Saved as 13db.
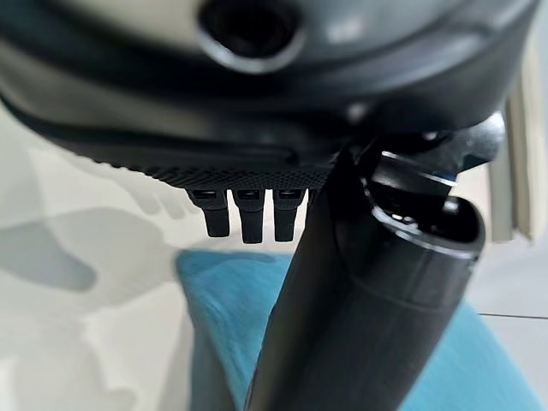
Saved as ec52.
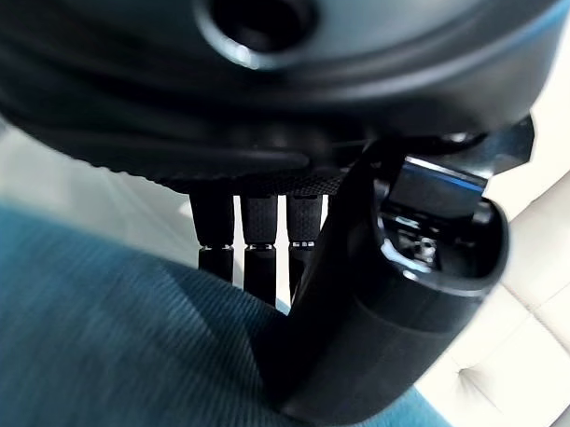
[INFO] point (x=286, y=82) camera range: 1.8 inches.
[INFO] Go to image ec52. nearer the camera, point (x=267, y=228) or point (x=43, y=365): Point (x=43, y=365).
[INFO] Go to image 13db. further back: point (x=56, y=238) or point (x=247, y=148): Point (x=56, y=238).
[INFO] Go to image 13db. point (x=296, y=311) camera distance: 2.8 inches.
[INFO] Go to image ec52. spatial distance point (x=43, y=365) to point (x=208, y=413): 1.5 inches.
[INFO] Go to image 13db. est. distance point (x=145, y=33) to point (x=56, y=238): 7.0 inches.
